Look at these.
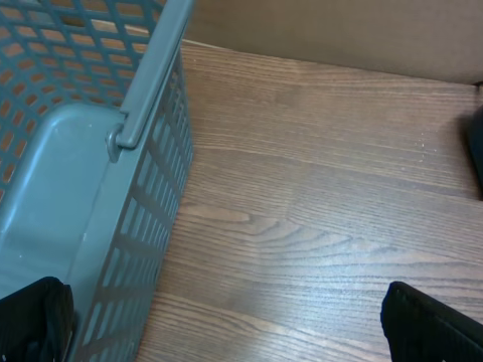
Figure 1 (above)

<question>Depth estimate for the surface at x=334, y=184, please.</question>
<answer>448 millimeters</answer>
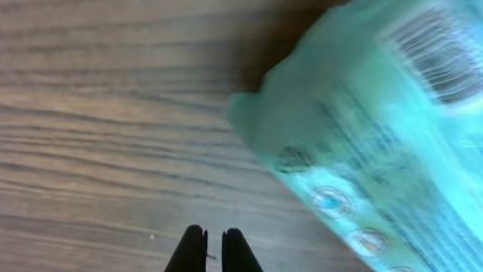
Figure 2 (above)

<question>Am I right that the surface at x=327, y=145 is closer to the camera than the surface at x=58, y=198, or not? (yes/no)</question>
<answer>yes</answer>
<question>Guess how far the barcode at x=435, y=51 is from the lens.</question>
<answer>84 millimeters</answer>
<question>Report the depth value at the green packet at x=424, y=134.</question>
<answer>94 millimeters</answer>
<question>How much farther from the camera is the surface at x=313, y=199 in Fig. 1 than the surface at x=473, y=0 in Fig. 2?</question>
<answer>362 millimeters</answer>
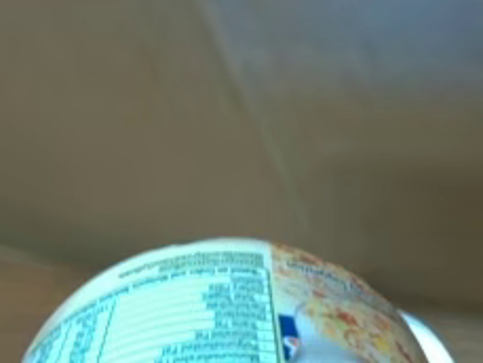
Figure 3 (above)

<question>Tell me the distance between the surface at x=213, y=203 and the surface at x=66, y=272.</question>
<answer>123 millimeters</answer>
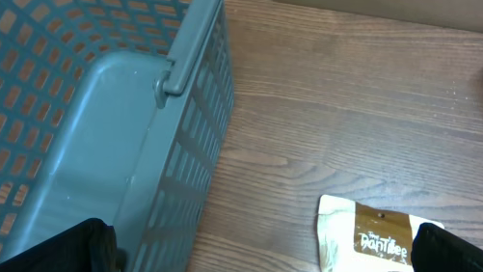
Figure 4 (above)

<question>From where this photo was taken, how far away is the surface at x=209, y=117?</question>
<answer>306 millimeters</answer>
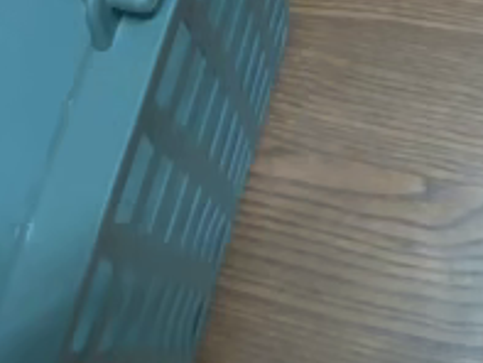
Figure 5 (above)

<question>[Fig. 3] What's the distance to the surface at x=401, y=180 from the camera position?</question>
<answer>229 millimeters</answer>
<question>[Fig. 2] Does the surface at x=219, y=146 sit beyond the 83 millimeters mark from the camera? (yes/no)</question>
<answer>yes</answer>
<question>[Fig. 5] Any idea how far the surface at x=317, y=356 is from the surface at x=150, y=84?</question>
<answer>276 millimeters</answer>
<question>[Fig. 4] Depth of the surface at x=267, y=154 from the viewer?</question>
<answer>438 millimeters</answer>
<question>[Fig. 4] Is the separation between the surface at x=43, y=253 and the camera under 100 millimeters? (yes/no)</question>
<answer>yes</answer>
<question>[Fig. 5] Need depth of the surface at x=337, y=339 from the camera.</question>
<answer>420 millimeters</answer>
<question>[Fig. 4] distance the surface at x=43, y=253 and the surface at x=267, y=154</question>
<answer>373 millimeters</answer>
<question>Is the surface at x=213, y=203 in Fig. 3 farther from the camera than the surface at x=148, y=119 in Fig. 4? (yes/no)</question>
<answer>no</answer>
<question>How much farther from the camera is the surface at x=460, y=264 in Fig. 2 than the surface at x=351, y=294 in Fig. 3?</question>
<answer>26 millimeters</answer>
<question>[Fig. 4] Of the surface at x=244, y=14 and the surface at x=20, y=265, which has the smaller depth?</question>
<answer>the surface at x=20, y=265</answer>
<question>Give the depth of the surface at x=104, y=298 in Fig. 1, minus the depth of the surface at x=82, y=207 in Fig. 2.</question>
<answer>47 millimeters</answer>
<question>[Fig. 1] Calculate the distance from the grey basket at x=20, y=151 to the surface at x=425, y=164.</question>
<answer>553 millimeters</answer>
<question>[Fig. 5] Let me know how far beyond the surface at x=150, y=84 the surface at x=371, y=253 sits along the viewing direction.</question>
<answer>251 millimeters</answer>
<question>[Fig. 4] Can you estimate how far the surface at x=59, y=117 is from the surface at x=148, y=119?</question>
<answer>117 millimeters</answer>
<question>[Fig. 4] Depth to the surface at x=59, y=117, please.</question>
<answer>440 millimeters</answer>
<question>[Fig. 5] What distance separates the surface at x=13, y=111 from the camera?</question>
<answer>463 millimeters</answer>
